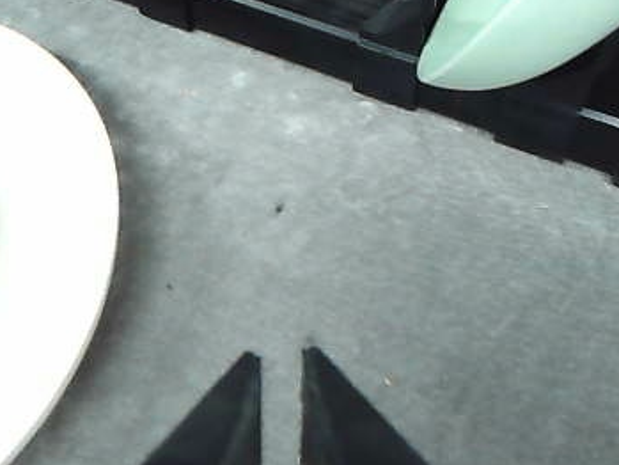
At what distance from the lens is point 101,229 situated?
0.244m

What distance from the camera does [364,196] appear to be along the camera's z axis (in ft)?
0.861

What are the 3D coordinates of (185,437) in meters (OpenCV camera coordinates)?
(-0.015, 0.024, 0.097)

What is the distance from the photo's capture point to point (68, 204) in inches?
10.28

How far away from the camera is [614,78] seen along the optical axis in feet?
0.800

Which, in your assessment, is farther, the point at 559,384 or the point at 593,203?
the point at 593,203

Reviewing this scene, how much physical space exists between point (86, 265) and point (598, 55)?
160 millimetres

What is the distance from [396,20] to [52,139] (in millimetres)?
123

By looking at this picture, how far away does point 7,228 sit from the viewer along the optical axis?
10.67 inches

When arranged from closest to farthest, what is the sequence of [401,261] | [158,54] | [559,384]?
[559,384] < [401,261] < [158,54]

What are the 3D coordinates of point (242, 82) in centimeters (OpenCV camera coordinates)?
(-2.5, -5.5, 28.9)

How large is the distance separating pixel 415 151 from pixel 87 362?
0.411 ft

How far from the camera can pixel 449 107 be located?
26.7 centimetres

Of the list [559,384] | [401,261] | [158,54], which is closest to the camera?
[559,384]

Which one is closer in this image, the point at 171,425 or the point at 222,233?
the point at 171,425

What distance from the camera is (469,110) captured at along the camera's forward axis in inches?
10.35

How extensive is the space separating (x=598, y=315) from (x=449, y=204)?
54 mm

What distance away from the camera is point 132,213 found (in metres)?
0.270

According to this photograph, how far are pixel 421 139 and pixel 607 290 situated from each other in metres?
0.075

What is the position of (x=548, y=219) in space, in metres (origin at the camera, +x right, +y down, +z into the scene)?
(0.074, -0.004, 0.252)

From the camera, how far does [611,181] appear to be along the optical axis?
0.255 meters

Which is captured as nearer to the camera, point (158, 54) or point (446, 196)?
point (446, 196)
